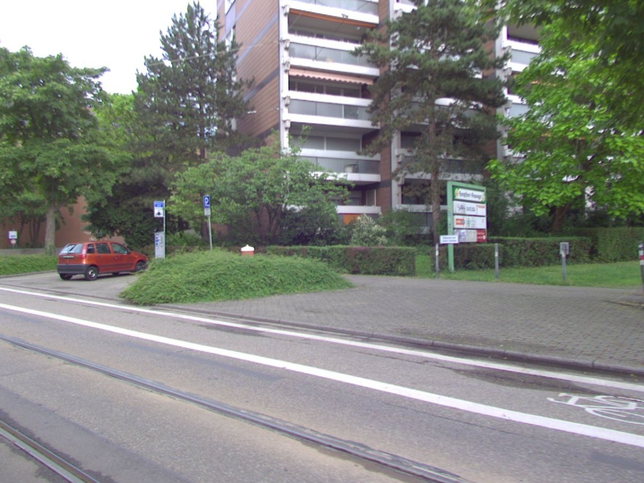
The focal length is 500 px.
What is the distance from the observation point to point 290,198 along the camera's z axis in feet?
63.5

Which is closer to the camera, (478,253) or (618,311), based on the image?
(618,311)

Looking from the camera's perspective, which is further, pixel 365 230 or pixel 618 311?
pixel 365 230

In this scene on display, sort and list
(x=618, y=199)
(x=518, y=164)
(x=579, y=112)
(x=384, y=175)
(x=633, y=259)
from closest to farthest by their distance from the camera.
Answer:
1. (x=579, y=112)
2. (x=618, y=199)
3. (x=633, y=259)
4. (x=518, y=164)
5. (x=384, y=175)

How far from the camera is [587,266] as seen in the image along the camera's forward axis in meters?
18.2

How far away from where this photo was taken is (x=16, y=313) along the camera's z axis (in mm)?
10113

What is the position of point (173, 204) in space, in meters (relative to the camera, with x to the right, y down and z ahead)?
(-7.60, -1.87, 25.02)

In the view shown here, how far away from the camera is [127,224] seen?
26333 millimetres

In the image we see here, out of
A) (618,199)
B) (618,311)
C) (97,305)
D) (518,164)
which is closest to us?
(618,311)

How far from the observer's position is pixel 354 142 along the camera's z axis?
28.3m

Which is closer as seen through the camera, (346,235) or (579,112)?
(579,112)

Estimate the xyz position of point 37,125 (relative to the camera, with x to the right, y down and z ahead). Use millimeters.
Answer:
(-13974, -5550, 23450)

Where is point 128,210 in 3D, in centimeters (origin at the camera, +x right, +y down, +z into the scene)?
(-1091, -170, 2728)

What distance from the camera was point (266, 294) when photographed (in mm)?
12647

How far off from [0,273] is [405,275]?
16.6 metres

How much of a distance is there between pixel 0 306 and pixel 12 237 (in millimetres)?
35074

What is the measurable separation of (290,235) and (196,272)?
942 cm

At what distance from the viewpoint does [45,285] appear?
55.6 ft

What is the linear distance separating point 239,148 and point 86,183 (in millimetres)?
8228

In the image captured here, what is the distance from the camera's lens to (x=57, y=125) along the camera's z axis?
2202 centimetres

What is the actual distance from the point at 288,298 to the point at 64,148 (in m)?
14.8

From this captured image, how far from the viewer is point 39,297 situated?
13.5 meters

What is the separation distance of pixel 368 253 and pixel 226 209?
6.54m
